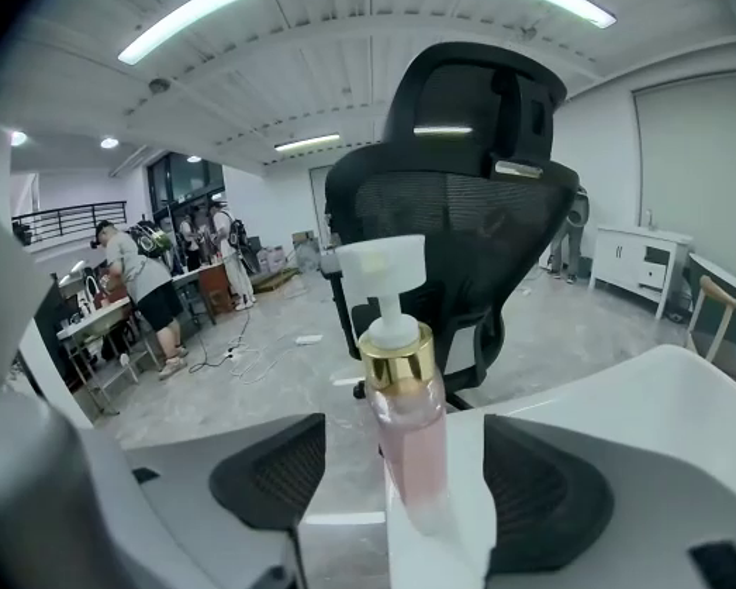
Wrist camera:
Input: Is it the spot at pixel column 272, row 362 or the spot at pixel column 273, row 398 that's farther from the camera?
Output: Farther: the spot at pixel column 272, row 362
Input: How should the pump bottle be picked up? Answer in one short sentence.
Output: Grip it gently around the body, keep it upright, and avoid pressing down on the pump.
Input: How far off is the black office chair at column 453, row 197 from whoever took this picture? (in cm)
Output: Maybe 27.9 cm.
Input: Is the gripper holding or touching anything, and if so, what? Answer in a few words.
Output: Nothing clearly held; a bottle is between the fingers
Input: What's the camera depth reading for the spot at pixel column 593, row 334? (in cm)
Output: 100.7 cm, roughly.
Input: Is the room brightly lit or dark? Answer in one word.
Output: Bright
